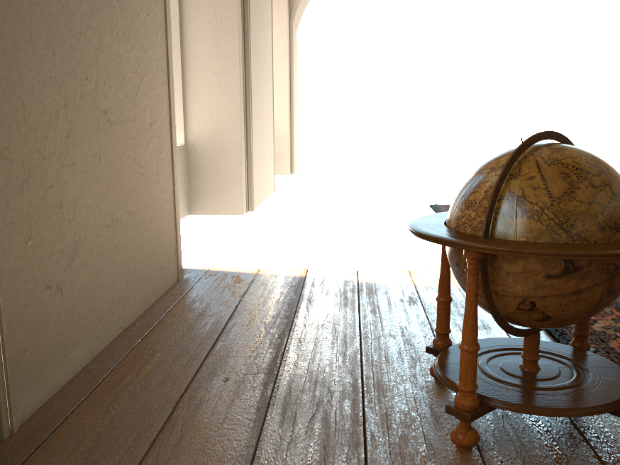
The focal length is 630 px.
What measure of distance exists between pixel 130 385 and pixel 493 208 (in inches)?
88.6

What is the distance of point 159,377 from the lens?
3.72 m

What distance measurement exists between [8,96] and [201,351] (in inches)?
76.8

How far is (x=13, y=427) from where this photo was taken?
305 cm

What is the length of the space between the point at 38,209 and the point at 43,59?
2.65 feet

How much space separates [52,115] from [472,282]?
2.42 m

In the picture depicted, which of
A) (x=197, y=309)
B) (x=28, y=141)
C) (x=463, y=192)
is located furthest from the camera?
(x=197, y=309)

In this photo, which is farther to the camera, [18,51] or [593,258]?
[18,51]

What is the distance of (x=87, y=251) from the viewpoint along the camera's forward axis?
13.0ft

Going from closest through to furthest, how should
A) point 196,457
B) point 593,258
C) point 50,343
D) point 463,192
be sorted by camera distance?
point 593,258
point 196,457
point 463,192
point 50,343

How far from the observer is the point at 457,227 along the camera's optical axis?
2.97 metres

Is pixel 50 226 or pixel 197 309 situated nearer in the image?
pixel 50 226

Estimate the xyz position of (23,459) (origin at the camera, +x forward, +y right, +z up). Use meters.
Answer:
(2.80, -1.29, -1.02)

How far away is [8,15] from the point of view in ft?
10.0

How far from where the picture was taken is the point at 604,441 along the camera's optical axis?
294 centimetres

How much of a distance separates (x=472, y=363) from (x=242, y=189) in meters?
7.78

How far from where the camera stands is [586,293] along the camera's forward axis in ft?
8.95

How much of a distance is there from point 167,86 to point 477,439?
416 cm

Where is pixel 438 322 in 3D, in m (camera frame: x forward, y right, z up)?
(3.59, 0.74, -0.52)

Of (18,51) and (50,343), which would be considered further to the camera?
(50,343)

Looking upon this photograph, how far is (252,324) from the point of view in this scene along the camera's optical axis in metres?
4.70

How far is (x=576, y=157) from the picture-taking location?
2824 millimetres

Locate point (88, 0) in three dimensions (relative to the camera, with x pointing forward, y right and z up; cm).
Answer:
(398, -139, 145)
